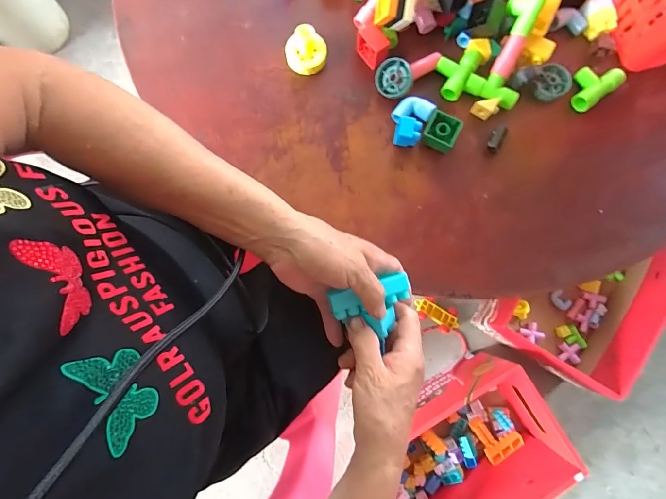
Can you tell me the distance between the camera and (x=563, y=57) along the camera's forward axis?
44.7cm

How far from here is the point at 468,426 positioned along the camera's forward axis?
2.937ft

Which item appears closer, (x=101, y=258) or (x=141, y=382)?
(x=141, y=382)

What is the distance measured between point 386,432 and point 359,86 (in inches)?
13.82

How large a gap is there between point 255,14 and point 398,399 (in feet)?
1.453

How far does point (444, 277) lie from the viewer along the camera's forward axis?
0.387 m

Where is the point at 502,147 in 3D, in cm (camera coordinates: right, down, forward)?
(19.0, -11.4, 40.7)

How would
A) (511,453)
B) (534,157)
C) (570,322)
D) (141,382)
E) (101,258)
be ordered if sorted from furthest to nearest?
(570,322)
(511,453)
(534,157)
(101,258)
(141,382)

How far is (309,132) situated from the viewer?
40.5 cm

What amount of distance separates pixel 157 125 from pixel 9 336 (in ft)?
0.545

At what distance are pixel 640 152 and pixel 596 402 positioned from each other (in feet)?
2.717

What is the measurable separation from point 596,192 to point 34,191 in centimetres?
52.1

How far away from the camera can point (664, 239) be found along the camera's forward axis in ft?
1.322

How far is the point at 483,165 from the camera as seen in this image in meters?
0.407

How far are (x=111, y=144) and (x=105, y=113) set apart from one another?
0.021 m

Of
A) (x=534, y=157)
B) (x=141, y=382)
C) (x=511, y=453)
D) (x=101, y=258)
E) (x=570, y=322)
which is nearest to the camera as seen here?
(x=141, y=382)

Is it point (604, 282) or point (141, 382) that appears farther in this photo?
point (604, 282)

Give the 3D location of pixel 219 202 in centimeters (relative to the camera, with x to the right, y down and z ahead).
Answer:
(-8.4, -3.5, 27.0)

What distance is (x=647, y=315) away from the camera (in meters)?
0.850

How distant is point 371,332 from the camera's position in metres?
0.303

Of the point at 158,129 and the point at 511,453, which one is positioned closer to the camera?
the point at 158,129

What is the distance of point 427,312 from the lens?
922 mm

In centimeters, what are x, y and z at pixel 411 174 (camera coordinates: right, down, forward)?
(8.7, -8.3, 40.4)
